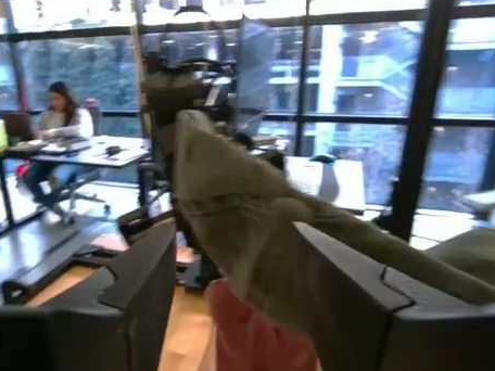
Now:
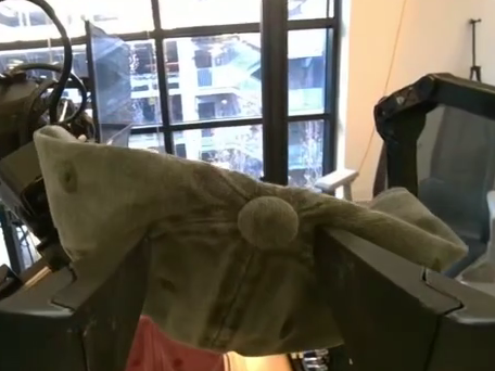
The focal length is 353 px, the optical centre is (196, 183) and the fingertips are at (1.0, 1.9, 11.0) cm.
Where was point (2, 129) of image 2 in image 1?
[168, 108]
